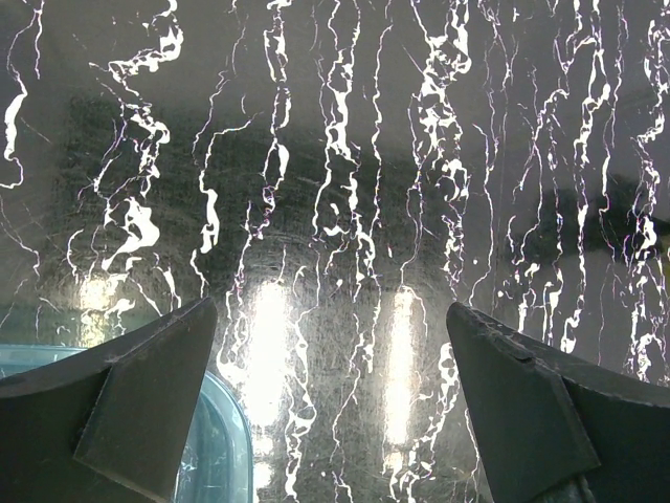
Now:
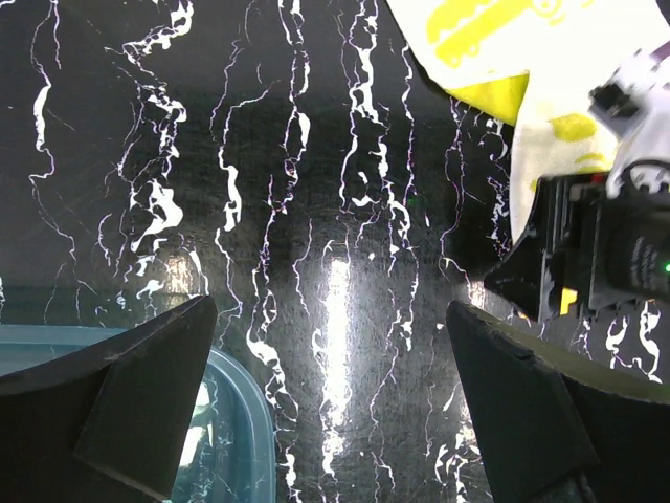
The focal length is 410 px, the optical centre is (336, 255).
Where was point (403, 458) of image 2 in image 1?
[361, 477]
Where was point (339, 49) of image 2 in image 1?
[318, 90]
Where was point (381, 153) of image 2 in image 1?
[352, 187]
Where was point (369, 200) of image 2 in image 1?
[339, 230]
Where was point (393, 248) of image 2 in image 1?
[359, 276]
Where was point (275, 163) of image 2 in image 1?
[254, 190]
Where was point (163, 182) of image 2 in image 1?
[141, 201]
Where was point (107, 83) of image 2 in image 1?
[89, 98]
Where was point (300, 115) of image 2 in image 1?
[280, 147]
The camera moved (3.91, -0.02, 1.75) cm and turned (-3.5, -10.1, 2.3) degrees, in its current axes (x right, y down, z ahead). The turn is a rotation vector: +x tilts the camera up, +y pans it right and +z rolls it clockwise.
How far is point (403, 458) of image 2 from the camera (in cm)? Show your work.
Same point in image 1: (361, 477)
Lens distortion: small
Without the rotation = (361, 477) rotated by (3.5, 10.1, -2.3) degrees = (442, 449)
Disparity in x = 442 - 403 = 39 px
Pixels from centre = 442 - 336 = 106 px
Depth = (focal length * move right - pixels from centre * move ahead) / disparity = (410 * 3.91 - 106 * 1.75) / 39 = (1603.1 - 185.5) / 39 = 1417.6 / 39 = 36.3 cm
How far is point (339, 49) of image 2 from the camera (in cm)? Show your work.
Same point in image 1: (318, 90)
Lens distortion: small
Without the rotation = (318, 90) rotated by (3.5, 10.1, -2.3) degrees = (384, 58)
Disparity in x = 384 - 339 = 45 px
Pixels from centre = 384 - 336 = 48 px
Depth = (focal length * move right - pixels from centre * move ahead) / disparity = (410 * 3.91 - 48 * 1.75) / 45 = (1603.1 - 84) / 45 = 1519.1 / 45 = 33.8 cm
